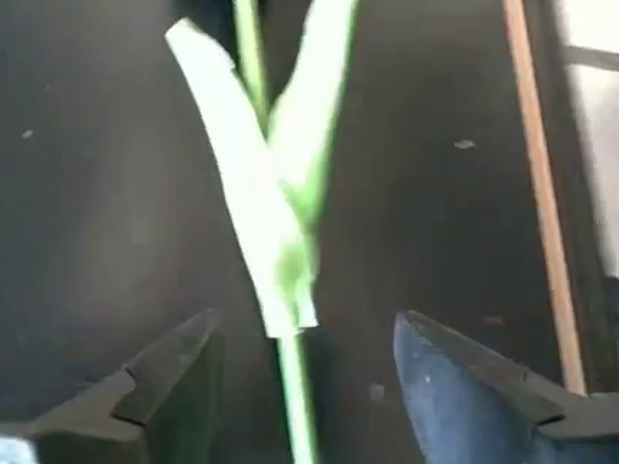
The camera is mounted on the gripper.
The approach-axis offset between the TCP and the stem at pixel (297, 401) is 0.5 centimeters.
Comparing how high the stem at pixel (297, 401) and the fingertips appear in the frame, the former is lower.
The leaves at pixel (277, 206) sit 3.7 centimeters from the gripper's fingertips.
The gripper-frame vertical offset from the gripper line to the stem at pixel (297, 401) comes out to 2.3 centimeters down.
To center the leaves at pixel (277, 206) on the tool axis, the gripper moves 0.9 centimeters to the left and 2.4 centimeters up.
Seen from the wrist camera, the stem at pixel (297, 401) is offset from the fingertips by 0.4 centimeters to the left.
